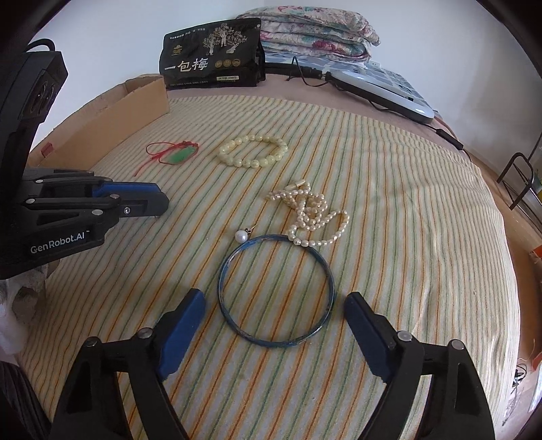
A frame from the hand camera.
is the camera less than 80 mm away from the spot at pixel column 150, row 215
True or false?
false

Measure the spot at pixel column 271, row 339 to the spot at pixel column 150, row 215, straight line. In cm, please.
It's about 12.0 cm.

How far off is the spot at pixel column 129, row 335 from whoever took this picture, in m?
Maybe 0.096 m.

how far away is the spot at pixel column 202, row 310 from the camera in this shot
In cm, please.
10.4 cm or so.

